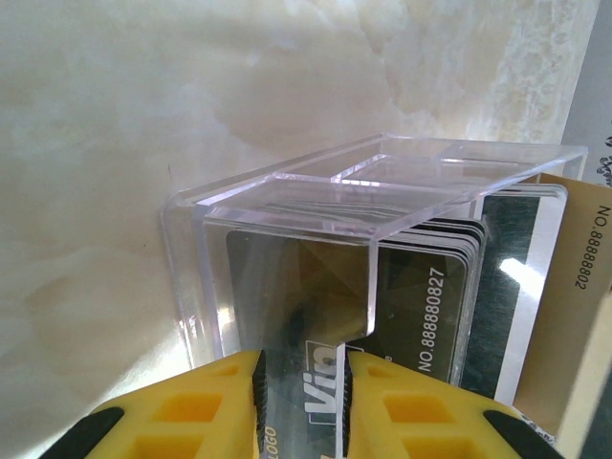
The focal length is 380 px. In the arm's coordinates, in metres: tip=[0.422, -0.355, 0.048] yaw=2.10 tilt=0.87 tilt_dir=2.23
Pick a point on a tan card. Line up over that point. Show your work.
Tan card: at (574, 287)
Spot straight below the gripper: (302, 370)
Gap right in the image ≈ 0.060 m
Gap up in the image ≈ 0.015 m
Image right, in the arm's axes = (cos(yaw), sin(yaw)) = (cos(2.10), sin(2.10)) = (-0.505, 0.863)
Image up, in the arm's axes = (-sin(yaw), cos(yaw)) = (-0.863, -0.505)
Move = gap right × image right + gap up × image up = 0.060 × (-0.505, 0.863) + 0.015 × (-0.863, -0.505) = (-0.043, 0.044) m
Goal = tip + move = (0.422, -0.355) + (-0.043, 0.044) = (0.379, -0.311) m
Distance to move = √((-0.043)² + 0.044²) = 0.062 m
Lined up before moving (within 0.02 m)? 0.062 ≥ 0.02, so no
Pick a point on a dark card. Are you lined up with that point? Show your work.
Dark card: at (421, 287)
Spot straight below the gripper: (302, 370)
Gap right in the image ≈ 0.015 m
Gap up in the image ≈ 0.025 m
Image right, in the arm's axes = (cos(yaw), sin(yaw)) = (cos(2.10), sin(2.10)) = (-0.505, 0.863)
Image up, in the arm's axes = (-sin(yaw), cos(yaw)) = (-0.863, -0.505)
Move = gap right × image right + gap up × image up = 0.015 × (-0.505, 0.863) + 0.025 × (-0.863, -0.505) = (-0.029, 0.000) m
Goal = tip + move = (0.422, -0.355) + (-0.029, 0.000) = (0.393, -0.355) m
Distance to move = √((-0.029)² + 0.000²) = 0.029 m
Lined up (within 0.02 m)? 0.029 ≥ 0.02, so no
